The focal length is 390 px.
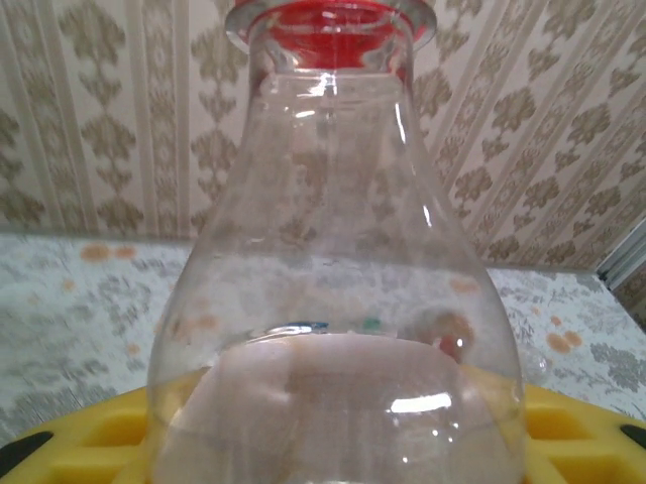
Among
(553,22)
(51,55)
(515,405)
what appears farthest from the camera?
(553,22)

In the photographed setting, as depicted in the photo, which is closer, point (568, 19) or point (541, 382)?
point (568, 19)

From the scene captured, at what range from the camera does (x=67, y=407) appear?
1.385 feet

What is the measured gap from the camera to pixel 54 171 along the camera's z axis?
0.558 meters

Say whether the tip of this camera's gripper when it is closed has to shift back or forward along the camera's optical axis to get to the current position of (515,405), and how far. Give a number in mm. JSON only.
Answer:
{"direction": "back", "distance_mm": 23}

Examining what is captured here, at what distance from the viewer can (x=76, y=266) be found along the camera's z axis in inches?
22.01

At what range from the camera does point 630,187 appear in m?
0.718

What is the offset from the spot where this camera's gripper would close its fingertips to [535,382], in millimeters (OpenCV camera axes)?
(311, 176, 490)

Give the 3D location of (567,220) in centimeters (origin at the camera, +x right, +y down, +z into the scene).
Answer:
(46.9, -4.3, 75.7)

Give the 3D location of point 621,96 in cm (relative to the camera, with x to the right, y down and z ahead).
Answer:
(44.5, -22.1, 58.7)

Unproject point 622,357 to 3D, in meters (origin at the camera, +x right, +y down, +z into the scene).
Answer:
(0.507, 0.197, 0.667)

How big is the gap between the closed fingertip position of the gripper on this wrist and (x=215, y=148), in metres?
0.527

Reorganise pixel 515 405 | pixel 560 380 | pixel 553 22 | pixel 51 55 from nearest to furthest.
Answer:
pixel 515 405 < pixel 51 55 < pixel 553 22 < pixel 560 380

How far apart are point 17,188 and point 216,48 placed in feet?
1.198

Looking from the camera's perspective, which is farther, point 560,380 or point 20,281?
point 560,380

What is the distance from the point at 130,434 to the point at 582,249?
95.0 centimetres

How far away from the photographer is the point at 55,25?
43.8cm

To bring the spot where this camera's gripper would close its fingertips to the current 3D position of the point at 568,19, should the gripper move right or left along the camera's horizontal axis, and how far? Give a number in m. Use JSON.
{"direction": "right", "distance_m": 0.311}

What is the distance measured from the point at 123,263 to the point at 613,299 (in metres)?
0.903

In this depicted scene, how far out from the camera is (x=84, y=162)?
21.82 inches

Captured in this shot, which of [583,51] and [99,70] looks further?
[583,51]

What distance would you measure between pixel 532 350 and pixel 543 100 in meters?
0.388

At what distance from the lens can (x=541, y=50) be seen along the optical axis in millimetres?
525

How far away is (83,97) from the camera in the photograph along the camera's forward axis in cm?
49.4

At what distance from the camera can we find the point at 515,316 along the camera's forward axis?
2.248 feet

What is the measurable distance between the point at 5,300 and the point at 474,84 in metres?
0.686

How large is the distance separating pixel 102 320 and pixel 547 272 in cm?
80.1
